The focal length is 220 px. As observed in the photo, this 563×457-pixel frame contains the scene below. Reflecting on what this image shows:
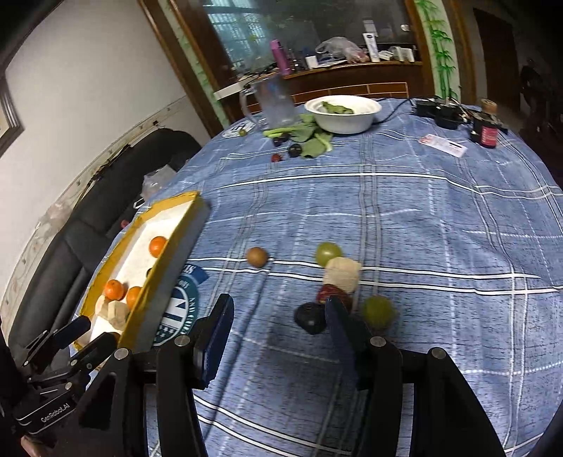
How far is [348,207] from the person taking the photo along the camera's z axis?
0.242 meters

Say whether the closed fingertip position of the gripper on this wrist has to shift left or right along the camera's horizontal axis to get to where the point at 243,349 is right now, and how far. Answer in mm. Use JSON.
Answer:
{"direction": "left", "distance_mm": 32}

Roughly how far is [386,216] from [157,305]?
0.921 feet

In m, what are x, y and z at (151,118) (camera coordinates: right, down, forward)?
(-0.925, -0.907, 1.193)

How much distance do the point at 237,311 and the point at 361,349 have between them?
0.489 ft

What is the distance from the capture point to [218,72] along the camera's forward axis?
1059 mm

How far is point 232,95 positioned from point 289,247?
1293 mm

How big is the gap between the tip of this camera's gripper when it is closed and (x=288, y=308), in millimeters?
64

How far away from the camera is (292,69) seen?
89.8cm

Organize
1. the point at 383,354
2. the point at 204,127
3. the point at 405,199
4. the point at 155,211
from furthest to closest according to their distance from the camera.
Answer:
1. the point at 204,127
2. the point at 155,211
3. the point at 405,199
4. the point at 383,354

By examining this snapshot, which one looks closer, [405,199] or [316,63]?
[405,199]

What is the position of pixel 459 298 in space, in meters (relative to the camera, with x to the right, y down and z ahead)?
(0.153, 0.047, 0.130)

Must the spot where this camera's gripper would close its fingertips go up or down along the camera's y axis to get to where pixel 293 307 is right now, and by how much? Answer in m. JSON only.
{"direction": "down", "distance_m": 0.022}

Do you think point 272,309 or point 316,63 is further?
point 316,63

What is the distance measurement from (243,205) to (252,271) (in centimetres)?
12.7

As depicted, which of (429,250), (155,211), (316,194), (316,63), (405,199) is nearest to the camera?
(429,250)

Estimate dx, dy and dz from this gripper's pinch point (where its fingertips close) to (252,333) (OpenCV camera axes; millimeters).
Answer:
(-24, 45, 53)

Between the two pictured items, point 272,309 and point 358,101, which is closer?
point 272,309

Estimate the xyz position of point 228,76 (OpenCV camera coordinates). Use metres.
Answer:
(-0.335, -1.127, 1.117)

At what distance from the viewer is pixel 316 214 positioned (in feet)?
0.828

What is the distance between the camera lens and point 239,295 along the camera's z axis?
0.215 metres

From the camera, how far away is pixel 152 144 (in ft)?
3.537

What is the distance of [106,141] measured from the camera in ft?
3.098

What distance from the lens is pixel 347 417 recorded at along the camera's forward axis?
10.9 centimetres

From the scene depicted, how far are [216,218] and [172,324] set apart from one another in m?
0.173

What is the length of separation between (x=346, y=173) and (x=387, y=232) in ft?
0.371

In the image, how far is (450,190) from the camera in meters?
0.191
